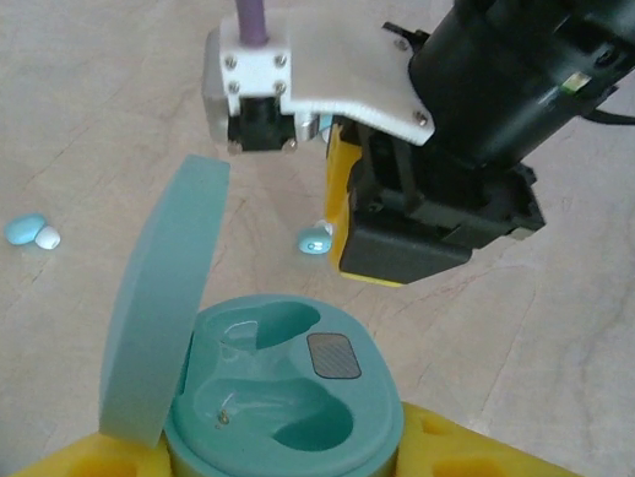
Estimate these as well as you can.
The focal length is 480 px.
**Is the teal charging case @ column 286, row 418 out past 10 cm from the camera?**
No

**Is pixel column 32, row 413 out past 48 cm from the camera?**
No

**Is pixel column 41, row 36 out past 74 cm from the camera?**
No

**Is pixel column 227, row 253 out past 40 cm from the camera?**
No

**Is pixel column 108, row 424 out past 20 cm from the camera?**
No

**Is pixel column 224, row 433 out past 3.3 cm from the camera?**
Yes

